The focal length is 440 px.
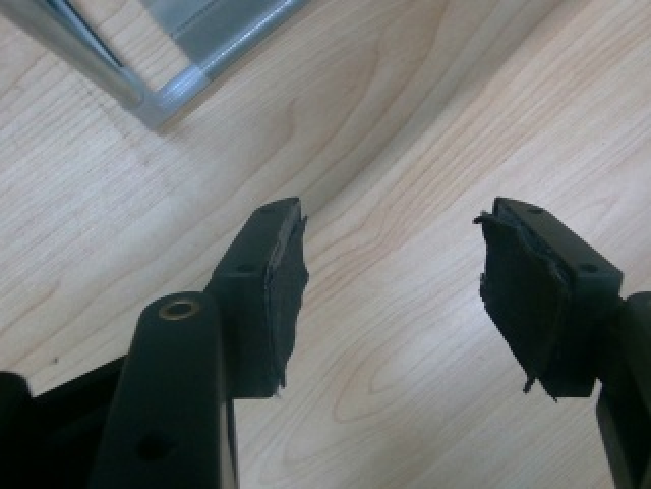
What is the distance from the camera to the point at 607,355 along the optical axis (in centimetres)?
7.4

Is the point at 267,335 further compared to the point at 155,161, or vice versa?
the point at 155,161

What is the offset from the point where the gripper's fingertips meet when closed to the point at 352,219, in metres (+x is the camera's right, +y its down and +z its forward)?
(-0.001, -0.007, 0.102)

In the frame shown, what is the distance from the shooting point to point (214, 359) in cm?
6.6

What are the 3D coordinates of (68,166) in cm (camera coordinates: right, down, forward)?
(-11.7, -3.6, 21.3)

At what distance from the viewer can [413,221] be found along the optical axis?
20.8 cm

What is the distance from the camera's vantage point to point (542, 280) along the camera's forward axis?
8.4cm

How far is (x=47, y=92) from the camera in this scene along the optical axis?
0.699ft

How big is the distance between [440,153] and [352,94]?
1.98 inches

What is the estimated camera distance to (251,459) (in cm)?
20.9

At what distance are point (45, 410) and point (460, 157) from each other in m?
0.187

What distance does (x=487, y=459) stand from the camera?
20.6cm

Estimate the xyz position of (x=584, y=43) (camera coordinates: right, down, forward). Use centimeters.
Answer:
(12.9, -10.0, 20.8)

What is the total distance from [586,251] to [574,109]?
16.2 cm

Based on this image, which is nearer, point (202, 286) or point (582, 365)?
point (582, 365)

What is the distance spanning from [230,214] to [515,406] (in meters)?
0.164

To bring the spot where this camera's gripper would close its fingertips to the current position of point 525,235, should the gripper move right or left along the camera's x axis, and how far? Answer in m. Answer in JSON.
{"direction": "right", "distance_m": 0.029}

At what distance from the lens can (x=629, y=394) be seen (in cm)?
6.6

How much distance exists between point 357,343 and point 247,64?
0.141 meters

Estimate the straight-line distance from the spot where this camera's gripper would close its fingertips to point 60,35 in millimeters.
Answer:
109

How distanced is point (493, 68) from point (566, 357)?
17.2 cm

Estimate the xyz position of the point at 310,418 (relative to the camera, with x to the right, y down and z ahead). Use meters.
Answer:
(-0.007, 0.082, 0.208)

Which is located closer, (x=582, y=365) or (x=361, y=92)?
(x=582, y=365)

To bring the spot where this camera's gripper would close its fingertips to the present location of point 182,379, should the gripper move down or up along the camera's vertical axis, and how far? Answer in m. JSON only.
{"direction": "down", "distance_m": 0.023}

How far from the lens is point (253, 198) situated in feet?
0.690
